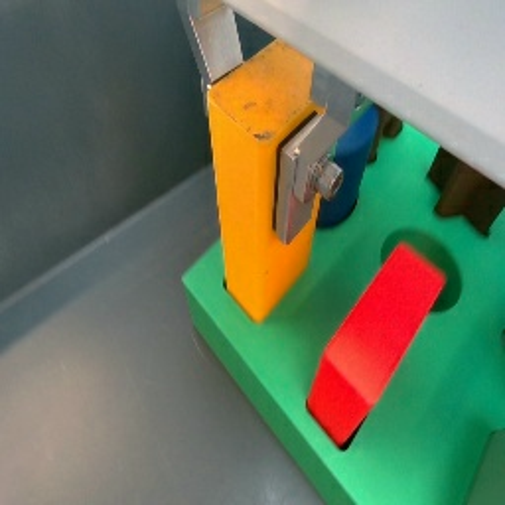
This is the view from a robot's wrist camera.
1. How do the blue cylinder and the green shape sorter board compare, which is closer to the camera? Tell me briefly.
Looks like the green shape sorter board.
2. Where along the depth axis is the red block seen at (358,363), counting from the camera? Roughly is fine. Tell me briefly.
Roughly 126 millimetres from the viewpoint.
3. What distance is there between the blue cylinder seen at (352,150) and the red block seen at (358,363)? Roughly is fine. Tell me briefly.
They're about 107 millimetres apart.
